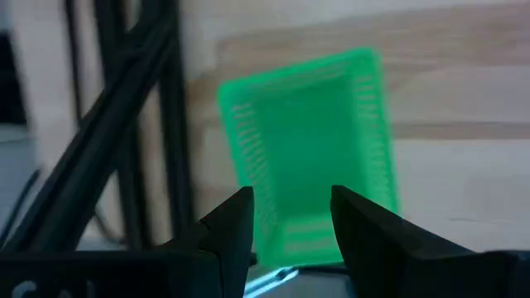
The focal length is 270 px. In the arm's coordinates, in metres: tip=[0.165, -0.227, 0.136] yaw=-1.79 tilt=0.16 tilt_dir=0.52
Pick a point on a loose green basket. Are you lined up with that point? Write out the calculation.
Loose green basket: pixel (310, 149)
Going straight down, the gripper lands at: (296, 136)
Offset right in the image: about 0.014 m
Offset up in the image: about -0.011 m
Image right, in the arm's axes = (cos(yaw), sin(yaw)) = (cos(-1.79), sin(-1.79)) = (-0.217, -0.976)
Image up, in the arm's axes = (-sin(yaw), cos(yaw)) = (0.976, -0.217)
Move = offset right * image right + offset up * image up = 0.014 * (-0.217, -0.976) + (-0.011) * (0.976, -0.217) = (-0.014, -0.011) m
Goal = tip + move = (0.165, -0.227) + (-0.014, -0.011) = (0.151, -0.238) m
Length of the move = sqrt((-0.014)^2 + (-0.011)^2) = 0.018 m
Lined up (within 0.02 m)? 0.018 < 0.02, so yes
